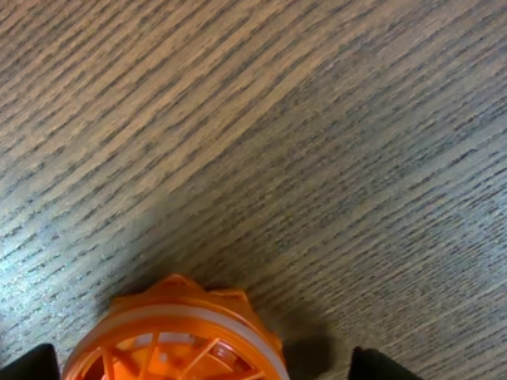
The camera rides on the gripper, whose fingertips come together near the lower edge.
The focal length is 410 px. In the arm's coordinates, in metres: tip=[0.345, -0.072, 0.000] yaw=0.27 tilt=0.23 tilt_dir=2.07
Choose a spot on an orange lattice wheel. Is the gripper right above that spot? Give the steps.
Orange lattice wheel: pixel (175, 378)
Spot straight below the gripper: (213, 365)
Offset right in the picture ≈ -0.007 m
Offset up in the picture ≈ 0.004 m
Picture right, in the arm's axes = (cos(yaw), sin(yaw)) = (cos(0.27), sin(0.27)) = (0.964, 0.267)
Picture up, in the arm's axes = (-sin(yaw), cos(yaw)) = (-0.267, 0.964)
Move = offset right * picture right + offset up * picture up = -0.007 * (0.964, 0.267) + 0.004 * (-0.267, 0.964) = (-0.008, 0.002) m
Goal = tip + move = (0.345, -0.072) + (-0.008, 0.002) = (0.337, -0.070) m
Distance to move = sqrt((-0.008)^2 + 0.002^2) = 0.008 m
Lined up (within 0.02 m)? 0.008 < 0.02, so yes
